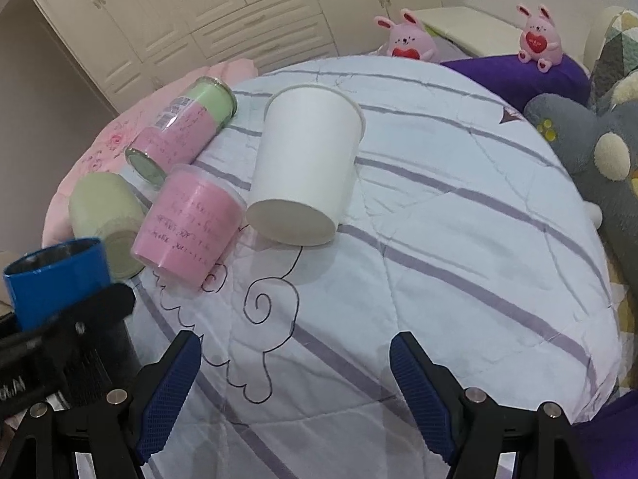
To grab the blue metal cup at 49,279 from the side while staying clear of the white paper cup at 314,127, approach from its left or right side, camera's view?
left
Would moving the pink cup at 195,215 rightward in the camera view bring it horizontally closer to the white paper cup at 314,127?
yes
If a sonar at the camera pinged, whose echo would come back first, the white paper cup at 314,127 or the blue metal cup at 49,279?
the blue metal cup
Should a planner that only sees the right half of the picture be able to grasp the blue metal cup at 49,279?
no
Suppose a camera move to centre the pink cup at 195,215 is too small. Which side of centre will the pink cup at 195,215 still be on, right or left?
left
